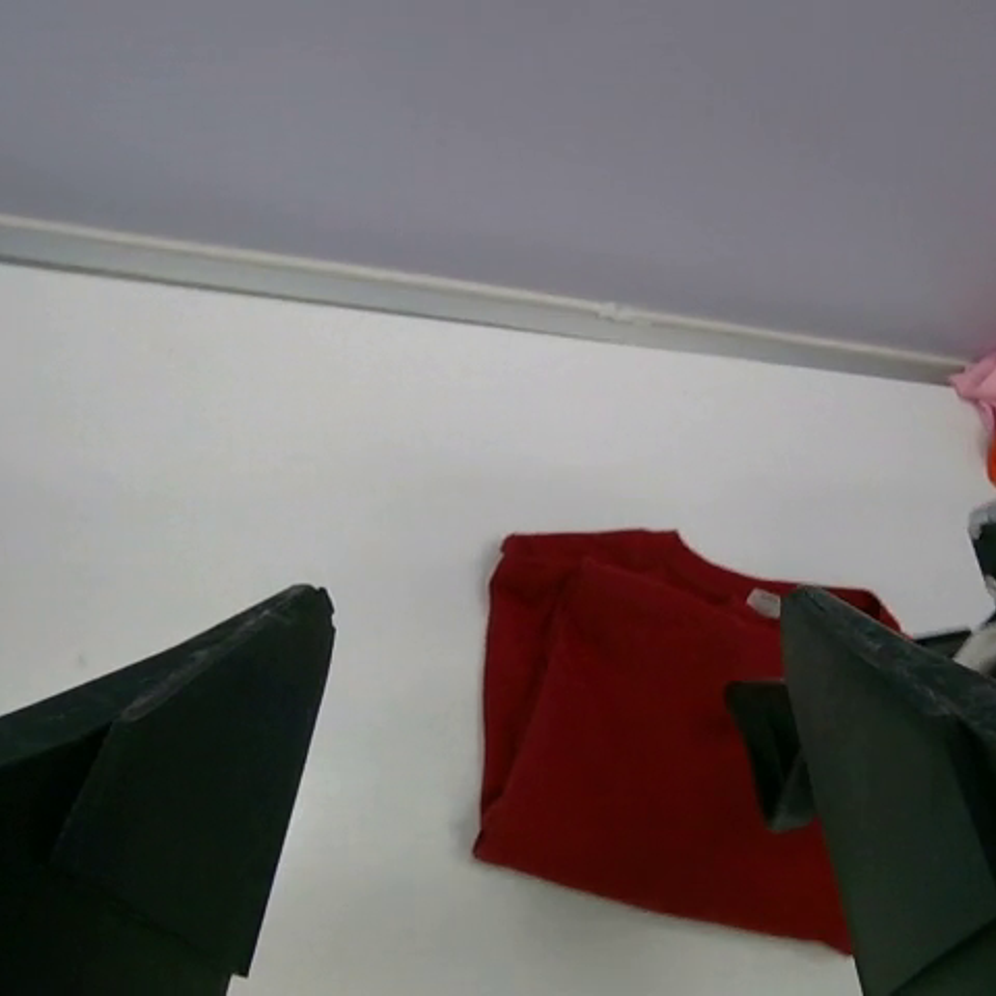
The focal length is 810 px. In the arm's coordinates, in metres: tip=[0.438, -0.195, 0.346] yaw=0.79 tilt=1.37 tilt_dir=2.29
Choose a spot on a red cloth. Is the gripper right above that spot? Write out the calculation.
Red cloth: pixel (619, 797)
Spot straight below the gripper: (384, 806)
Gap right in the image ~ 0.125 m
Gap up in the image ~ 0.006 m
Image right, in the arm's axes = (cos(yaw), sin(yaw)) = (cos(0.79), sin(0.79)) = (0.704, 0.710)
Image up, in the arm's axes = (-sin(yaw), cos(yaw)) = (-0.710, 0.704)
Move = gap right * image right + gap up * image up = 0.125 * (0.704, 0.710) + 0.006 * (-0.710, 0.704) = (0.084, 0.093) m
New position = tip + move = (0.438, -0.195) + (0.084, 0.093) = (0.522, -0.102) m
Length of the move = sqrt(0.084**2 + 0.093**2) = 0.125 m
Lined up (within 0.02 m)? 0.125 >= 0.02, so no
